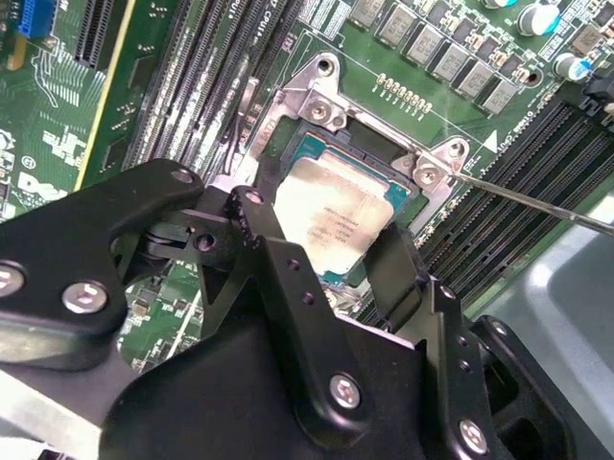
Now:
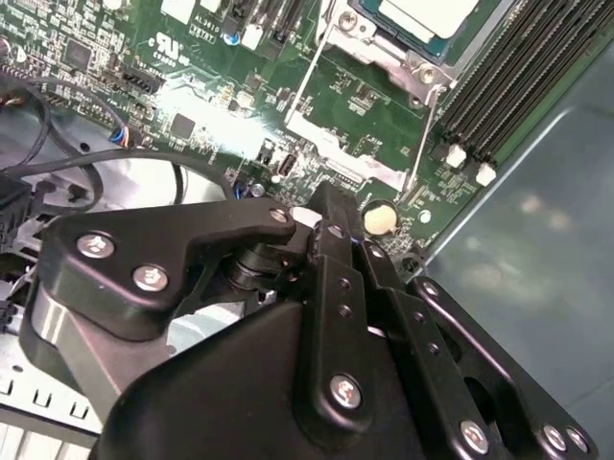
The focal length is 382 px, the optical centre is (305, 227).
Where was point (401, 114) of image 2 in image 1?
hidden
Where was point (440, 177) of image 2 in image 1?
hidden
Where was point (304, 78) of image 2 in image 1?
[199, 293]
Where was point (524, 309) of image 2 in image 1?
out of view
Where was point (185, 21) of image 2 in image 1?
hidden
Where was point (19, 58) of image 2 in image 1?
out of view
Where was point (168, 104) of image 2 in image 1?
hidden
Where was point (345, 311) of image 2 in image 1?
on the gripper
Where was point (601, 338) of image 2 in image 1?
out of view
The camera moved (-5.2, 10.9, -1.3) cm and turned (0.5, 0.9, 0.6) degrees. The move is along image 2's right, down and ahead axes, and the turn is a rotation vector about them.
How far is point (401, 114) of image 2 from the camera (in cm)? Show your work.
Match in image 1: hidden, so can't triangulate
Depth by eye ≈ 20.1 cm
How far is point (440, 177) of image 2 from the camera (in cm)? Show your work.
Match in image 1: hidden, so can't triangulate
Depth by eye ≈ 21.9 cm
